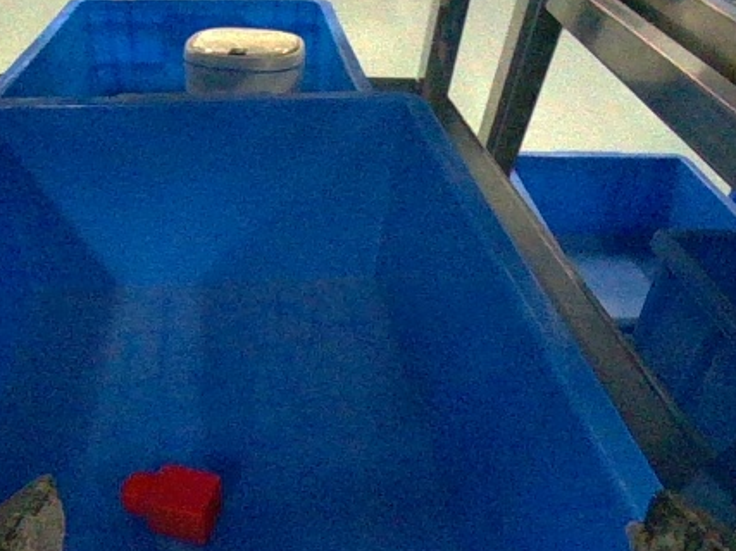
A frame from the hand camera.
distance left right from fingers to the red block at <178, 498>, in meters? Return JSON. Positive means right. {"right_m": -0.079}
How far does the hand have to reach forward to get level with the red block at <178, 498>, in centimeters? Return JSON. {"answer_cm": 23.2}
